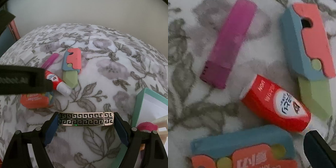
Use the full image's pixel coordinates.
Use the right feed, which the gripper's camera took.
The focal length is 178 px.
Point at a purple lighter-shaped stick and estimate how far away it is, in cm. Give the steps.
Pixel: (230, 47)
Endpoints: (216, 37), (240, 47)
Size in the image = √((240 − 216)² + (47 − 37)²) = 26 px
Real size ≈ 2.0 cm
Depth = focal length × real size ÷ size in the image = 178 × 2.0 ÷ 26 = 13.7 cm
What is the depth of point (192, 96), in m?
0.129
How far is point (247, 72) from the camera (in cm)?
13.9
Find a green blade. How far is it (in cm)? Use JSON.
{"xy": [316, 97], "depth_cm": 13.0}
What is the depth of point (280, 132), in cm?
11.6
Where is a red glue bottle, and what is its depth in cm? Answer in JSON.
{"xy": [275, 104], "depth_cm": 11.6}
